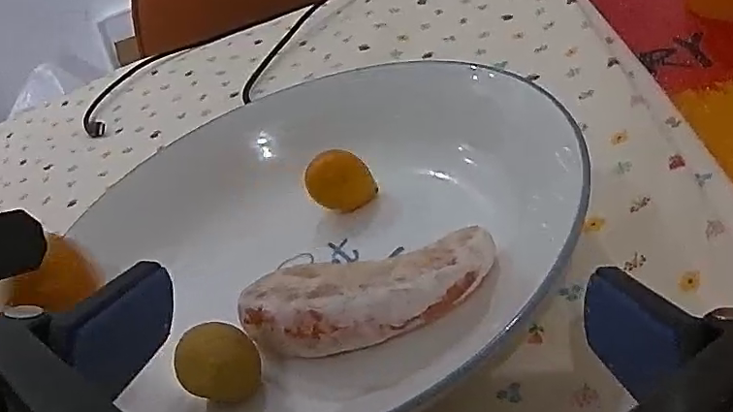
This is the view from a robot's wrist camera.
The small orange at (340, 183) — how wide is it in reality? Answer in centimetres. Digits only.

2.5

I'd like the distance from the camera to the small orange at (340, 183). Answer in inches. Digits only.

11.0

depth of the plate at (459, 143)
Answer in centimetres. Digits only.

28.1

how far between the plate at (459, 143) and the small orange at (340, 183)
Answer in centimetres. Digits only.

4.8

